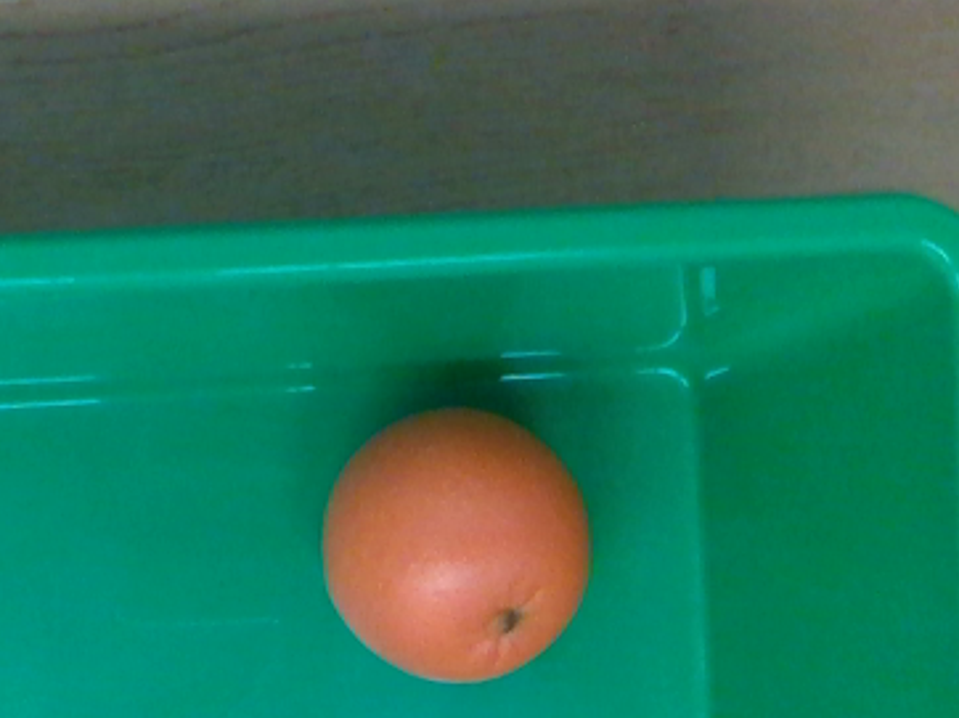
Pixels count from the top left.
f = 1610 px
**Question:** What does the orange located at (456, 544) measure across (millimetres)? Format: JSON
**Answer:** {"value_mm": 68}

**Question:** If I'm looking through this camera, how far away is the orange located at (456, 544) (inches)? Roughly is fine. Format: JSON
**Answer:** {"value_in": 16}

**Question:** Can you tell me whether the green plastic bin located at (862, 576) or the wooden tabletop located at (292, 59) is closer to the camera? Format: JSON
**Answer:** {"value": "green plastic bin"}

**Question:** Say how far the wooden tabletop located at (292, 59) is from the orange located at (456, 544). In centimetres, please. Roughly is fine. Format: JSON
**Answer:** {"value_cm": 15}

